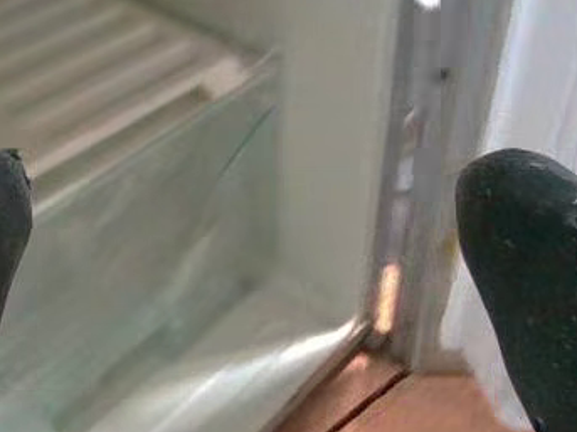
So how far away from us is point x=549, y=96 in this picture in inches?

13.7 inches.

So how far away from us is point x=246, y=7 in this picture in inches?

17.9 inches.

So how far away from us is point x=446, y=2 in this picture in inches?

14.8 inches.

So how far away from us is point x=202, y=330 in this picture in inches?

23.1 inches.

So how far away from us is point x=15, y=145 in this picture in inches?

14.8 inches.

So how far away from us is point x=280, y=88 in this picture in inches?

19.0 inches.

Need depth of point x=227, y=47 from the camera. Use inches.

17.8 inches.

